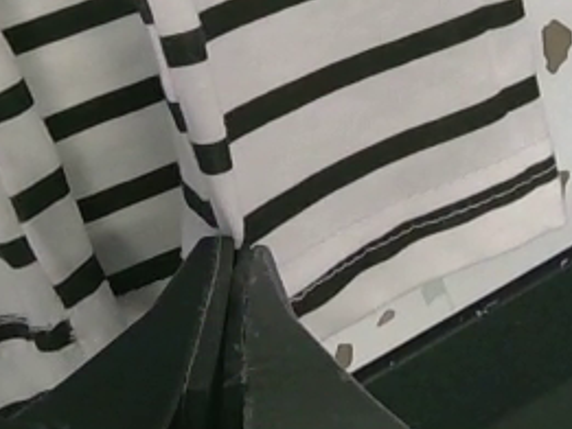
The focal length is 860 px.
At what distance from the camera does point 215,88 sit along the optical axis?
173mm

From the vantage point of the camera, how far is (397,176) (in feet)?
0.65

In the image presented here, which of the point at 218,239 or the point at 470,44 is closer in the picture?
the point at 218,239

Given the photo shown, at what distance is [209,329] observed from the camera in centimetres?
10.4

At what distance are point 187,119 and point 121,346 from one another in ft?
0.27

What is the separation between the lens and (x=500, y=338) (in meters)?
0.22

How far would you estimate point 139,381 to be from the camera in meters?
0.09

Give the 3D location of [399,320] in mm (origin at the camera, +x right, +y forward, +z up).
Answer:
(28, 212, -25)

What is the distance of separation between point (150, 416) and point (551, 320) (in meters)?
0.17

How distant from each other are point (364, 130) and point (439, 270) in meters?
0.04

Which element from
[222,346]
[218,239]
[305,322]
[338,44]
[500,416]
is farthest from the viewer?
[500,416]

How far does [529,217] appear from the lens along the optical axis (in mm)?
213

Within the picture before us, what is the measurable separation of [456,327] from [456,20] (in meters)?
0.08

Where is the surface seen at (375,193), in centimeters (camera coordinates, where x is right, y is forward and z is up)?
(2.1, 19.8, 0.5)

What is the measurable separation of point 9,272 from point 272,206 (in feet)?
0.18

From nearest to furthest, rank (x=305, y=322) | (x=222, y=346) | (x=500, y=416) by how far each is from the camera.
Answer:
1. (x=222, y=346)
2. (x=305, y=322)
3. (x=500, y=416)

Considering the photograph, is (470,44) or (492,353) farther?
(492,353)

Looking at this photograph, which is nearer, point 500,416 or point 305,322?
point 305,322

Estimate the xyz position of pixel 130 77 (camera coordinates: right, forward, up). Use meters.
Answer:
(-0.031, 0.170, 0.028)

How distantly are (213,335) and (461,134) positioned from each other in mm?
116

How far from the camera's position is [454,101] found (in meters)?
0.20

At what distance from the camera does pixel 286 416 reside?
3.10 inches

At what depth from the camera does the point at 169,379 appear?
8.8cm
